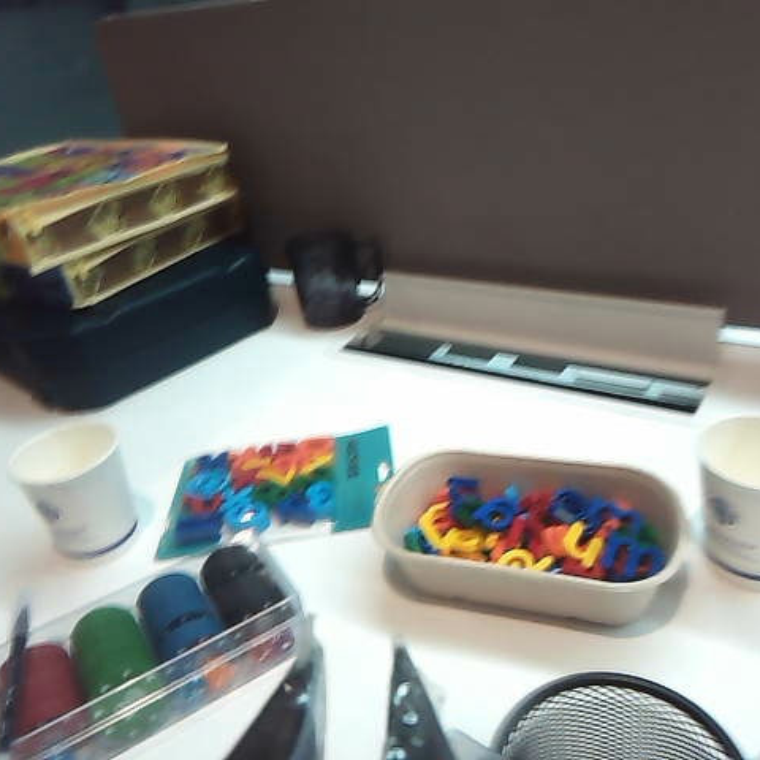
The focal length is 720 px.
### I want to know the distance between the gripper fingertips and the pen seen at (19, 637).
about 38.6 centimetres

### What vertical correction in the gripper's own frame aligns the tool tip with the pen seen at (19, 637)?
down by 24.9 centimetres

